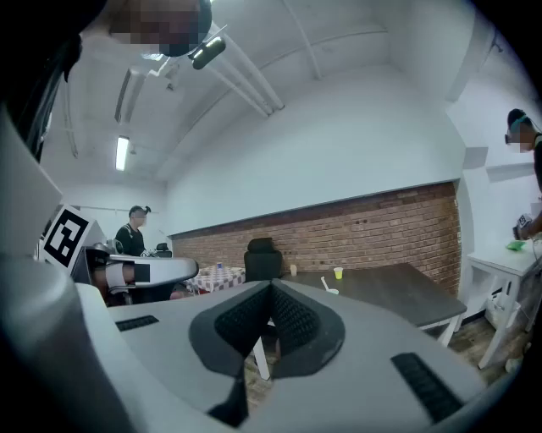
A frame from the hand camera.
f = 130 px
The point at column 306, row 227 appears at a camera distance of 1.25 m.
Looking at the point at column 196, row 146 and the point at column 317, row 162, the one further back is the point at column 196, row 146.
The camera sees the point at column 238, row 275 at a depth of 1.38 m.
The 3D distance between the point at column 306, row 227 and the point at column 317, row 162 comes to 0.63 m.
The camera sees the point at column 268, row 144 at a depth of 1.38 m.
